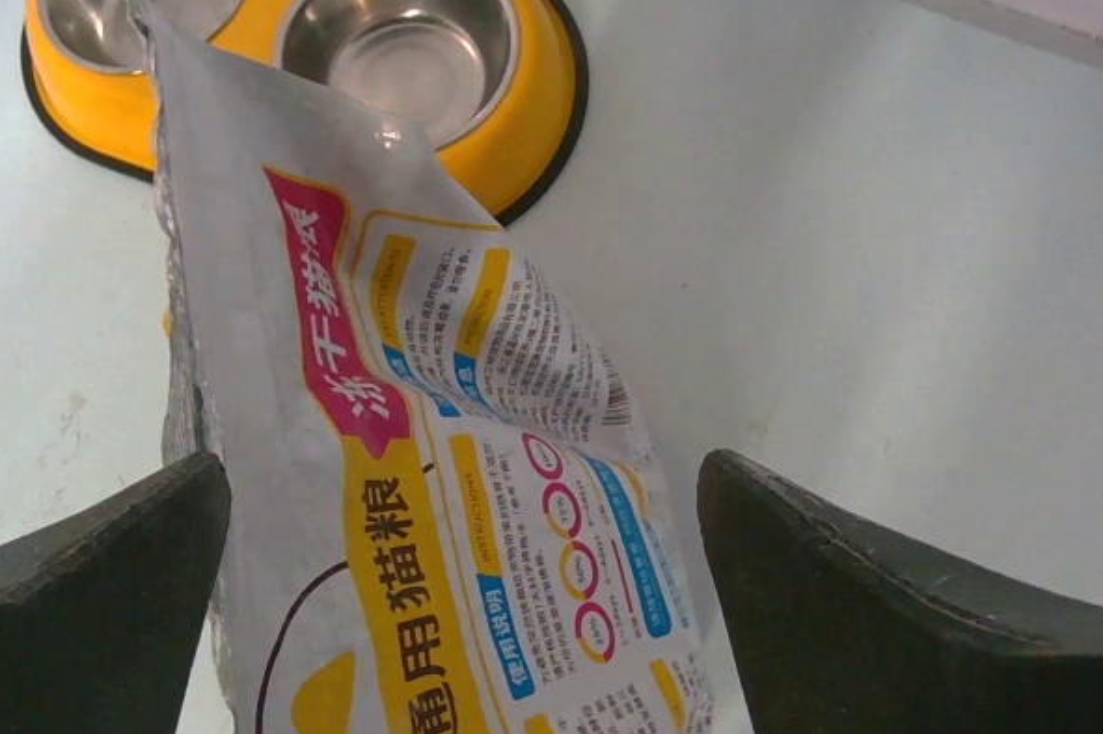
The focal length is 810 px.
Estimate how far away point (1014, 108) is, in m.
0.442
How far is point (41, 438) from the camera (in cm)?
46.7
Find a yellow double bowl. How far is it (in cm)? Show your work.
Location: (381, 6)
Endpoints: (26, 15), (584, 88)
Span in pixels = sqrt((584 - 26)^2 + (88 - 15)^2) = 563 px
Actual span: about 34.0 cm
Distance from the camera = focal length * actual span / span in pixels = 810 * 34.0 / 563 = 48.9 cm
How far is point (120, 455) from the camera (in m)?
0.459
